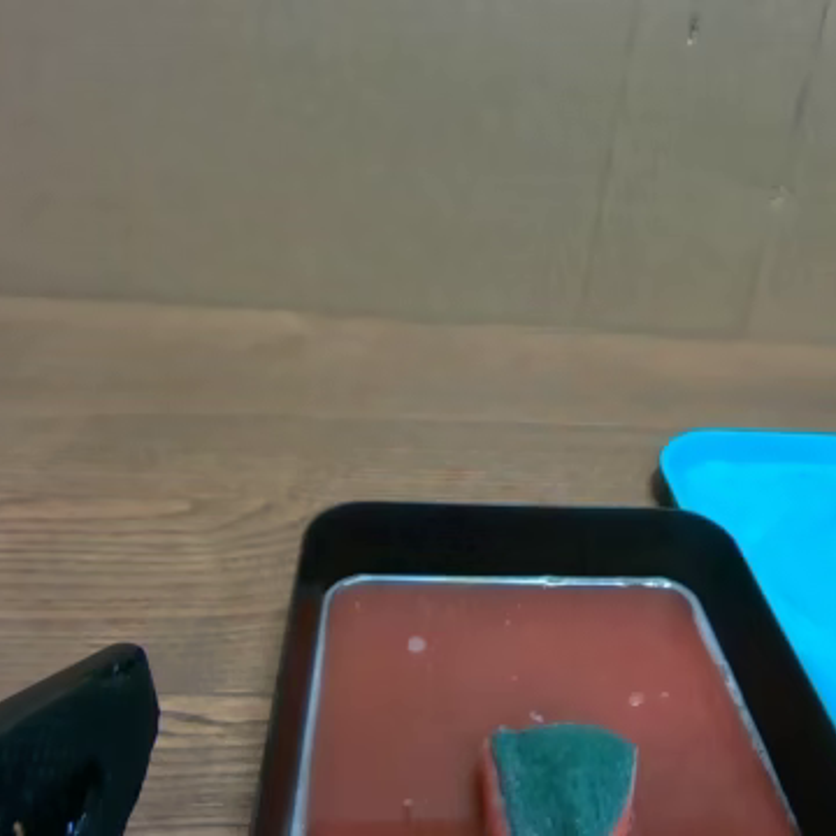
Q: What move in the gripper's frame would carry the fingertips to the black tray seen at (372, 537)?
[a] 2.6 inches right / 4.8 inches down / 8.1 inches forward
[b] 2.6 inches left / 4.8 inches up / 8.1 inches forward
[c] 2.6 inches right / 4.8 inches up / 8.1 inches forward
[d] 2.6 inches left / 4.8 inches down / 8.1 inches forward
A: [d] 2.6 inches left / 4.8 inches down / 8.1 inches forward
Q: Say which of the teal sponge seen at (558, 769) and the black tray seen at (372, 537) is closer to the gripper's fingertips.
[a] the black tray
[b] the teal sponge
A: [b] the teal sponge
